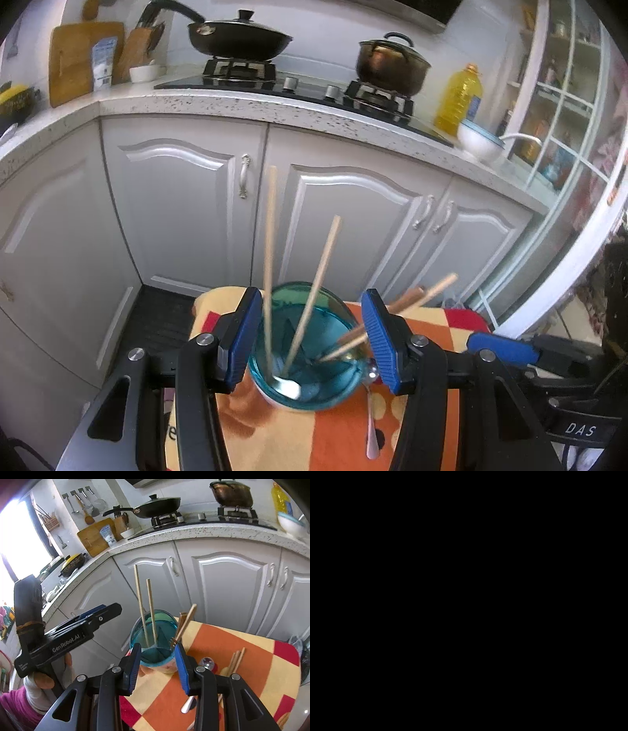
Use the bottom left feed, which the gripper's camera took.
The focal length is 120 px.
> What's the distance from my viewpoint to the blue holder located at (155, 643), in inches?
around 11.1 in
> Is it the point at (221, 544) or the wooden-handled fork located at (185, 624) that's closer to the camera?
the wooden-handled fork located at (185, 624)
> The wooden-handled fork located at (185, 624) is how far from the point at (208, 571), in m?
around 0.403 m
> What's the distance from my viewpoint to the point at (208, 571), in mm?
around 458 mm
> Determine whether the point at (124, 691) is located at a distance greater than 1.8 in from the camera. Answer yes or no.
yes
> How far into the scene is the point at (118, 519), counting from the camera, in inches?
around 28.2 in
